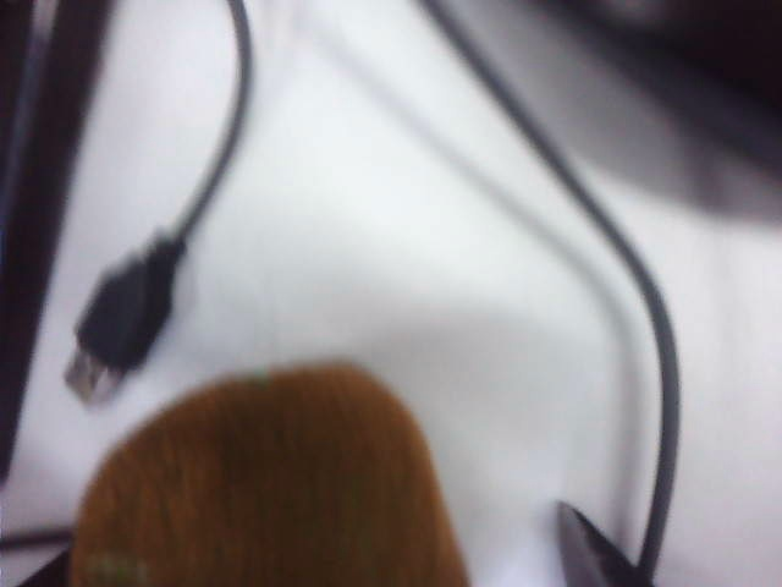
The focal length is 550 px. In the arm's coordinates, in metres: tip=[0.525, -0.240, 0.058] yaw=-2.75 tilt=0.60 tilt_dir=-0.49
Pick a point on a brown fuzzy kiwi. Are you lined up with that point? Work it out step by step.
Brown fuzzy kiwi: at (286, 479)
Going straight down, the gripper lands at: (347, 517)
Error right in the picture ≈ -0.003 m
Error up in the picture ≈ 0.011 m
Picture right, in the arm's axes = (cos(yaw), sin(yaw)) = (cos(-2.75), sin(-2.75)) = (-0.924, -0.382)
Picture up, in the arm's axes = (-sin(yaw), cos(yaw)) = (0.382, -0.924)
Move = error right × picture right + error up × picture up = -0.003 × (-0.924, -0.382) + 0.011 × (0.382, -0.924) = (0.007, -0.009) m
Target = tip + move = (0.525, -0.240) + (0.007, -0.009) = (0.532, -0.249) m
Distance to move = √(0.007² + (-0.009)²) = 0.011 m
Lined up (within 0.02 m)? 0.011 < 0.02, so yes
